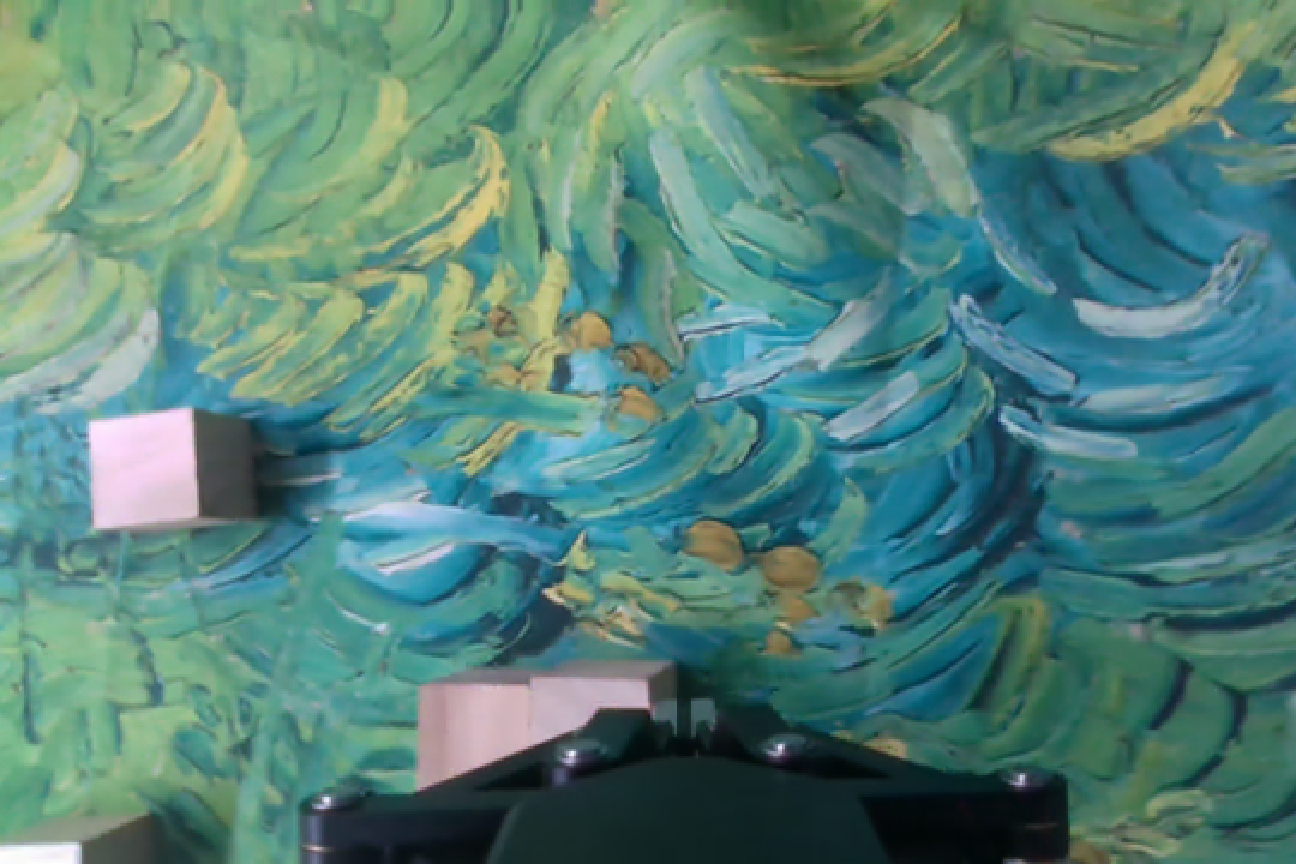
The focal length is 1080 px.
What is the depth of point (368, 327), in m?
0.31
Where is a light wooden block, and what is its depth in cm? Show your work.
Position in the image: (495, 709)
Endpoints: (418, 739), (640, 662)
Apparent span = √((640 - 418)² + (739 - 662)²) = 235 px
Real span ≈ 5.8 cm
Depth = focal length × real span / apparent span = 1080 × 5.8 / 235 = 26.7 cm
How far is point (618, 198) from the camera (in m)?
0.30
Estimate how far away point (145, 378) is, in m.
0.32
